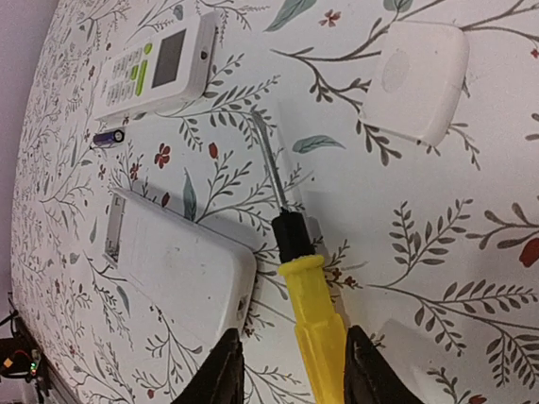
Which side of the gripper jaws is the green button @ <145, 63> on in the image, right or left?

left

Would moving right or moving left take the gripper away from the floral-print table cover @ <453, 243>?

left

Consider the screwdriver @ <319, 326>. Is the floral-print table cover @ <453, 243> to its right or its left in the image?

right

